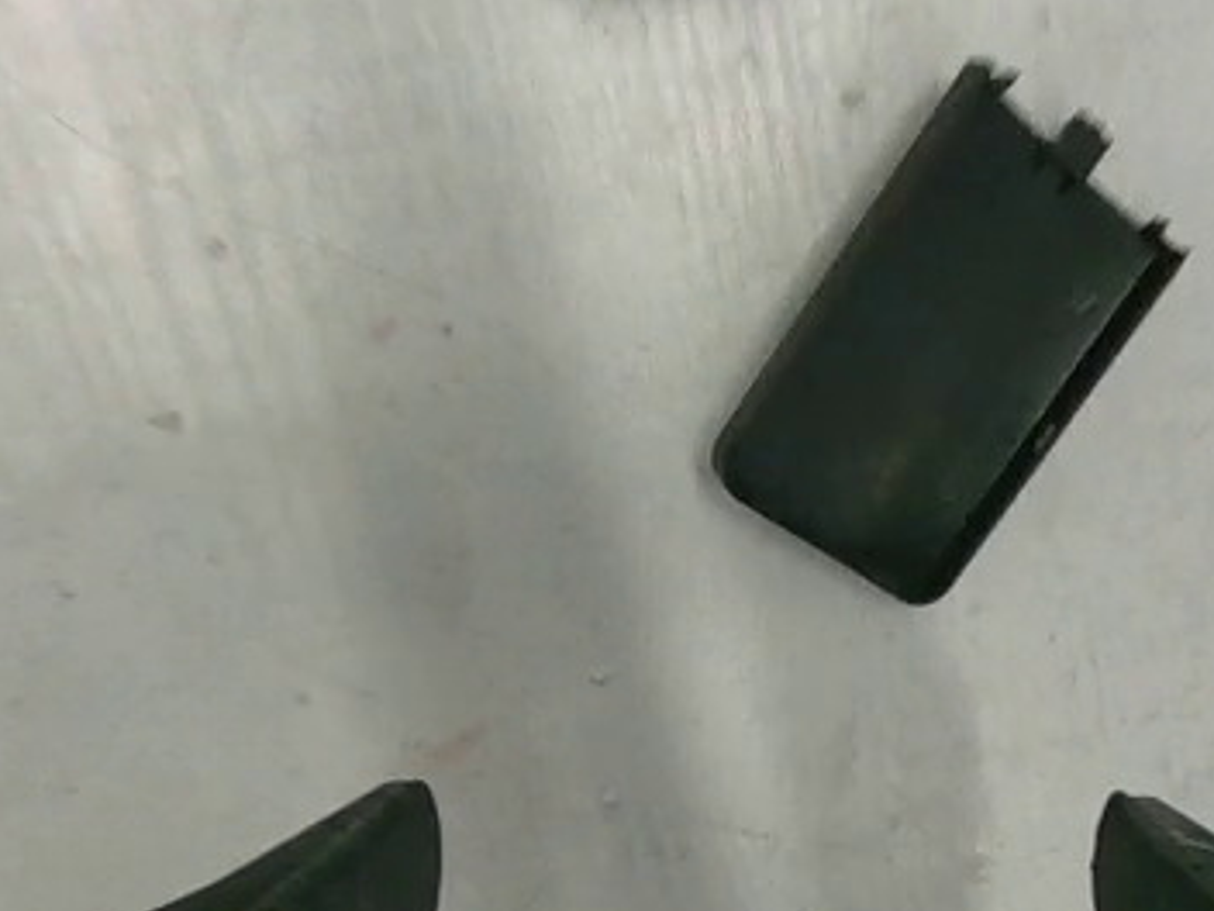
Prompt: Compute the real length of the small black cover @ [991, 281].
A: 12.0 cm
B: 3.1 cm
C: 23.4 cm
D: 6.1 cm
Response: D

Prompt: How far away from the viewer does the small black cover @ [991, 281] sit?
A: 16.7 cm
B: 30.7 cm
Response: A

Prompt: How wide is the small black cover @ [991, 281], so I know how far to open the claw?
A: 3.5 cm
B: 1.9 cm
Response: A

